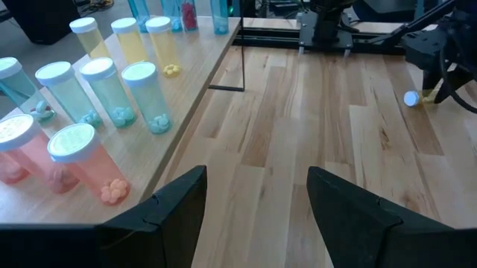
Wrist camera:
Q: Would shoving the yellow bottle located at (124, 25) leftward bring it closer to the middle of the picture?
A: no
Q: If a cover slid in from the right edge of the image, would the yellow bottle located at (124, 25) be hidden before or after the white cap located at (20, 127)?
A: before
Q: If the yellow bottle located at (124, 25) and the white cap located at (20, 127) were slid sideways until both sat on one line of sight from the camera, which would block the view of the other, the white cap located at (20, 127) or the yellow bottle located at (124, 25)?
A: the white cap
Q: If the picture were flipped upside down, would the white cap located at (20, 127) be above the yellow bottle located at (124, 25)?
A: yes
Q: Would turning the camera to the left make the white cap located at (20, 127) drift toward the edge of the frame?
A: no
